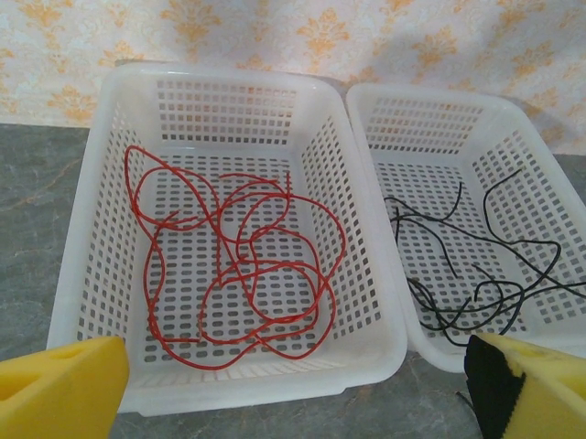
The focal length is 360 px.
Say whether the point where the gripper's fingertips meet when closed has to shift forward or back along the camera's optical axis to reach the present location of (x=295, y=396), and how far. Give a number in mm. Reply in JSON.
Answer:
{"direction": "forward", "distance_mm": 160}

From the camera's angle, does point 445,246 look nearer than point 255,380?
No

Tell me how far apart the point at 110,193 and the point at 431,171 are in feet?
1.43

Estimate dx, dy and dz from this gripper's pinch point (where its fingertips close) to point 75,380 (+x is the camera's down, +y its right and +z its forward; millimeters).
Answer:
(-1, -46, -18)

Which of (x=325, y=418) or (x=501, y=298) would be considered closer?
(x=325, y=418)

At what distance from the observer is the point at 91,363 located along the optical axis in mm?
81

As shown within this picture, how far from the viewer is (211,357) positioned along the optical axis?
1.137 feet

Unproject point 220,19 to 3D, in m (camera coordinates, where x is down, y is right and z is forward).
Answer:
(-0.211, -0.072, 0.375)

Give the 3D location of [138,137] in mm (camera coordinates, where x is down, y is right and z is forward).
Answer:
(-97, -176, 420)

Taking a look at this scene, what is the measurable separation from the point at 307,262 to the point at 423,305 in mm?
142

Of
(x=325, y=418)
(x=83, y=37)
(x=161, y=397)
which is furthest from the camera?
(x=83, y=37)

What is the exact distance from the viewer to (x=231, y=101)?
17.30 inches

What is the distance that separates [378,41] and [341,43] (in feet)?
0.15

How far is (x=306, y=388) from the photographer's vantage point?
25.6 cm

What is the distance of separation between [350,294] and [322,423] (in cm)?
12.6

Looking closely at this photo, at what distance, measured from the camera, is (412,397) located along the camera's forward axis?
37.1 centimetres

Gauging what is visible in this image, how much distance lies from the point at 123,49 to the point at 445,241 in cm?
45.2

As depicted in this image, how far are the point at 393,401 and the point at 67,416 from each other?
360 millimetres

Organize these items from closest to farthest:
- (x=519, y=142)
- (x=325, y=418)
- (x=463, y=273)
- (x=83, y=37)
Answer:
(x=325, y=418), (x=83, y=37), (x=463, y=273), (x=519, y=142)

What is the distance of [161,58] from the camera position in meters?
0.40

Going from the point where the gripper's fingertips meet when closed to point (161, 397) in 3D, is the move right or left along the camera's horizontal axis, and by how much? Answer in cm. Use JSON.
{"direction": "left", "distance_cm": 8.5}

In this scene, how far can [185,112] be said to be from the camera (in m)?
0.44

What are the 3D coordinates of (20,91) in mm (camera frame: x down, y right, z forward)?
(-150, -311, 414)

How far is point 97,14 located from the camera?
13.98 inches

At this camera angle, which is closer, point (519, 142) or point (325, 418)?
point (325, 418)

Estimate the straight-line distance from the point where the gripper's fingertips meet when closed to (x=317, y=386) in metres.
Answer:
0.19

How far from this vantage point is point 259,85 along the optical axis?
0.43 m
